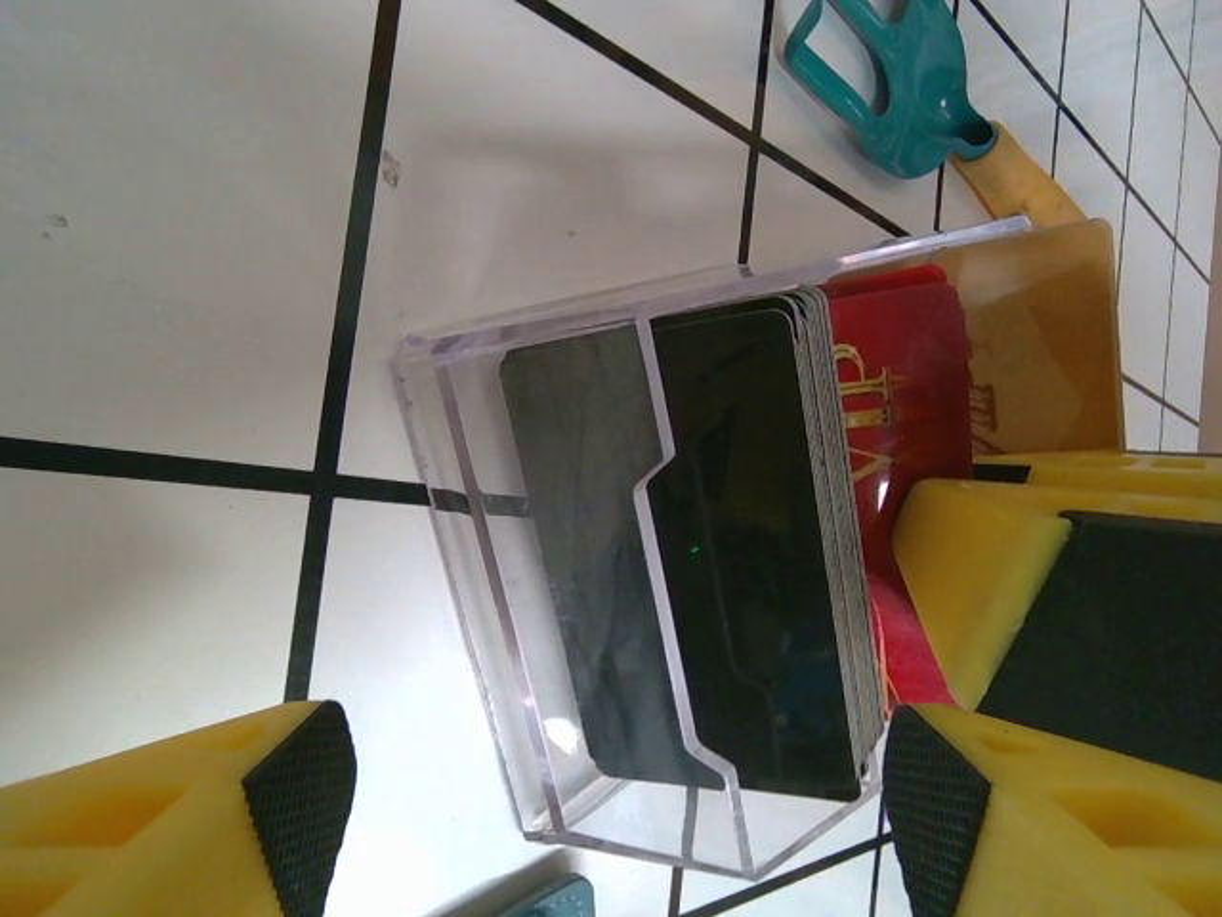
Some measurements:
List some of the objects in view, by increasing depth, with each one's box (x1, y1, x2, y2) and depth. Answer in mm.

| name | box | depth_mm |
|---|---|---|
| black card | [502, 298, 859, 799] | 128 |
| clear plastic card holder | [395, 218, 1027, 879] | 145 |
| teal plastic object | [783, 0, 997, 178] | 237 |

